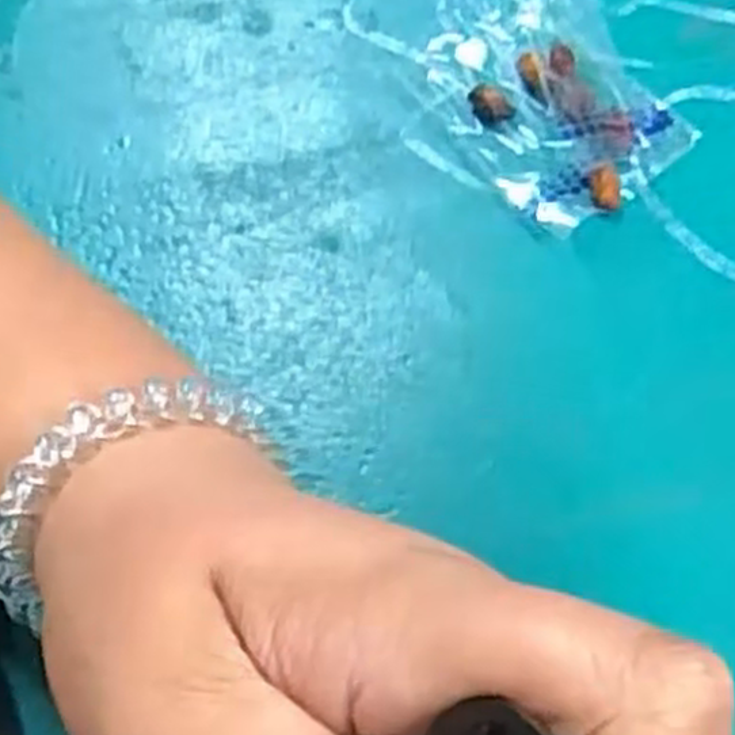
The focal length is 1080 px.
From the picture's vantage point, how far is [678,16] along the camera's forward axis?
334 mm

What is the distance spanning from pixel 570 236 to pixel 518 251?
0.049 ft

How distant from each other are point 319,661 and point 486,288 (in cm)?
17.4

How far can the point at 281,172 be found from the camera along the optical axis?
31.9 centimetres

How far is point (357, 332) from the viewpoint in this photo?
29.9 centimetres

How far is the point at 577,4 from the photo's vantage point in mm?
334

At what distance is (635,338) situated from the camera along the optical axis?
0.29 metres

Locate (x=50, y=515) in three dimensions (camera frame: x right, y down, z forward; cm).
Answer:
(-5.5, 2.6, 18.7)

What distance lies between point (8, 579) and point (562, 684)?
0.11m

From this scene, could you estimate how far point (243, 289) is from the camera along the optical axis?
1.005ft

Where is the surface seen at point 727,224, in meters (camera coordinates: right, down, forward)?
(0.101, -0.039, 0.304)

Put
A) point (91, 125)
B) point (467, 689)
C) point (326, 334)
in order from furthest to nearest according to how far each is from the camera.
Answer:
point (91, 125), point (326, 334), point (467, 689)

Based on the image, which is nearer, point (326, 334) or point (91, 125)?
point (326, 334)

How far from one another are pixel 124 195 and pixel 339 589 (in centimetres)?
20.4

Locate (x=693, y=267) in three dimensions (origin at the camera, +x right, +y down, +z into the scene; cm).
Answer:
(9.1, -2.7, 30.1)

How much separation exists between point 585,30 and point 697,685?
0.25 meters

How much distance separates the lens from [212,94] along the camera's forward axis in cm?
33.3

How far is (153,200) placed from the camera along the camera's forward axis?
0.32 metres

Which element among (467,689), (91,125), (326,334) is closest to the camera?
(467,689)

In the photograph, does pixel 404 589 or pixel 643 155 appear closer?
pixel 404 589

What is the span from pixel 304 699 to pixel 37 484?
0.07m

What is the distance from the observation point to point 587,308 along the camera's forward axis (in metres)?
0.30
